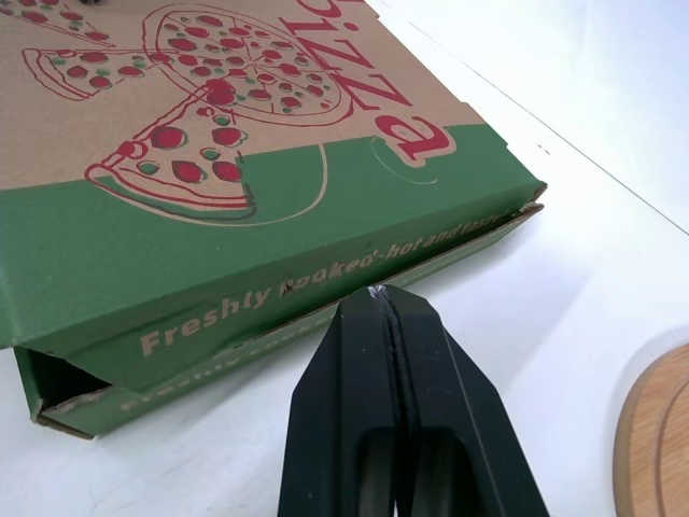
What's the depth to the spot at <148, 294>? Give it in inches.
4.0 inches.
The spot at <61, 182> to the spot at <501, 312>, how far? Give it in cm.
18.5 centimeters.
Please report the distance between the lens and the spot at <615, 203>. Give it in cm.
25.2 centimeters.
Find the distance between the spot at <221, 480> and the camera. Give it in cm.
13.8 centimeters.
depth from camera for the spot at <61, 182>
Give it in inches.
4.5 inches.
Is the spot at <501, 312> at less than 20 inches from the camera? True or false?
True.
